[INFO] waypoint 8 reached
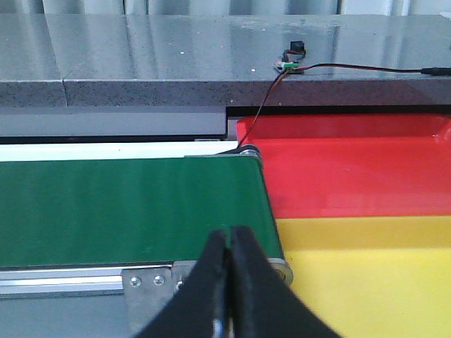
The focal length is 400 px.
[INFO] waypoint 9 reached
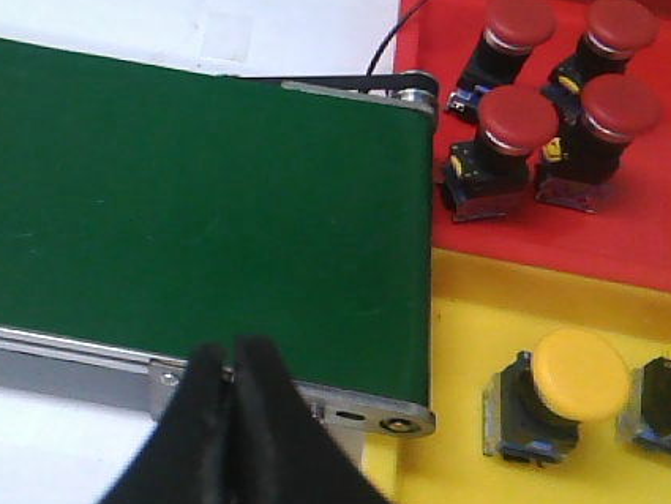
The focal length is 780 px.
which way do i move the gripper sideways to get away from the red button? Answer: Left.
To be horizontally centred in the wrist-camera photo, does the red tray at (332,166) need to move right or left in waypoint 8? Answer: Left.
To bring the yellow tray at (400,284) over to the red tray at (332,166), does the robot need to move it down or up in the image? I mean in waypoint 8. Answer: Up.
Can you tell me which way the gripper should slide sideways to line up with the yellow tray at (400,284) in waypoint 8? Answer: Right.
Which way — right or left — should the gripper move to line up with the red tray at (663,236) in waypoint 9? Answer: Right.
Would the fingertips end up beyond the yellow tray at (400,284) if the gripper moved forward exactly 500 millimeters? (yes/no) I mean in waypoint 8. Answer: Yes.
